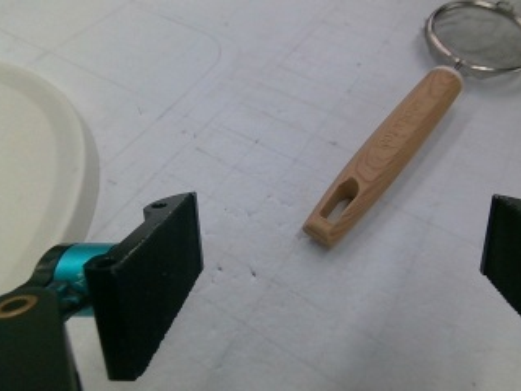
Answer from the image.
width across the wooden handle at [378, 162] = 2 centimeters.
